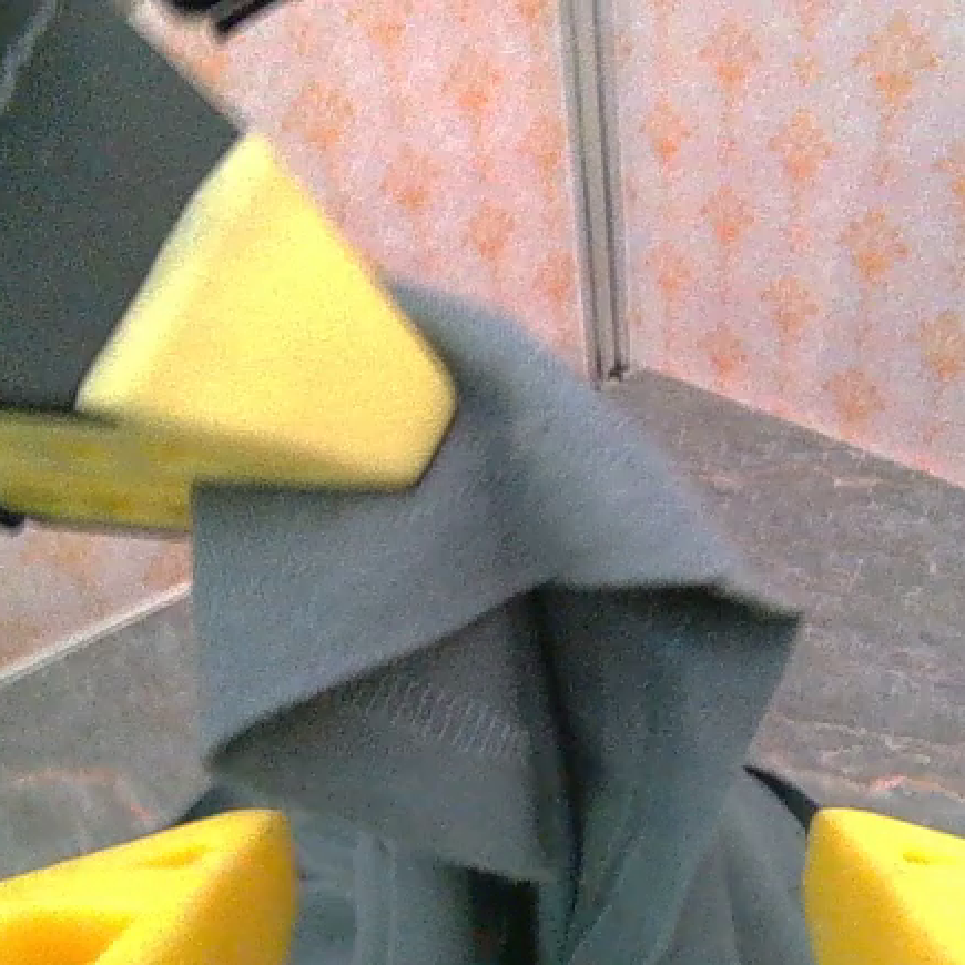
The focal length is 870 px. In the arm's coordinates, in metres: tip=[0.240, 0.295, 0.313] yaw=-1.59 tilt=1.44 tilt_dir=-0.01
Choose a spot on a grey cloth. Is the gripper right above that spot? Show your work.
Grey cloth: at (498, 677)
Spot straight below the gripper: below the picture
Error right in the picture ≈ -0.009 m
Error up in the picture ≈ 0.032 m
Picture right, in the arm's axes = (cos(yaw), sin(yaw)) = (cos(-1.59), sin(-1.59)) = (-0.019, -1.000)
Picture up, in the arm's axes = (-sin(yaw), cos(yaw)) = (1.000, -0.019)
Move = error right × picture right + error up × picture up = -0.009 × (-0.019, -1.000) + 0.032 × (1.000, -0.019) = (0.032, 0.008) m
New position = tip + move = (0.240, 0.295) + (0.032, 0.008) = (0.272, 0.303) m
Length of the move = √(0.032² + 0.008²) = 0.033 m
Lined up (within 0.02 m)? 0.033 ≥ 0.02, so no
